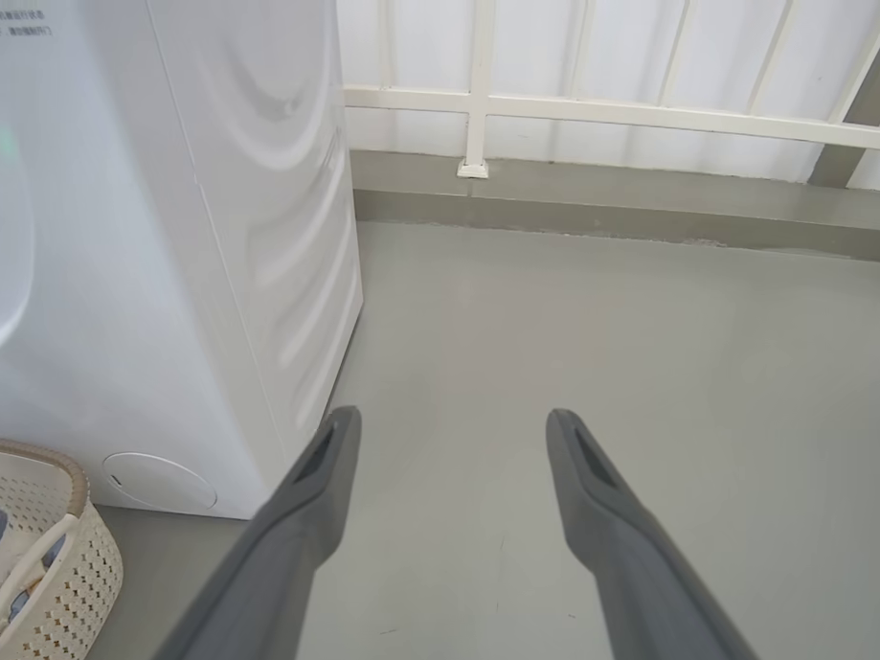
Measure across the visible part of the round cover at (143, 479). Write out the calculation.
Physical span: about 10.5 cm
Edges: (101, 465), (215, 503)
Apparent span = sqrt((215 - 101)^2 + (503 - 465)^2) = 120 px
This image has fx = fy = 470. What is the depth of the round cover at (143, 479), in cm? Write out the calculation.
Depth = focal length * physical span / apparent span = 470 * 10.5 / 120 = 41.1 cm
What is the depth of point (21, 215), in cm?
26.9
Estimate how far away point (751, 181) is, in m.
1.035
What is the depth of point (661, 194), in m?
0.962
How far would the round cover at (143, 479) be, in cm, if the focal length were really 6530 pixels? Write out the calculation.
Depth = focal length * physical span / apparent span = 6530 * 10.5 / 120 = 571.4 cm
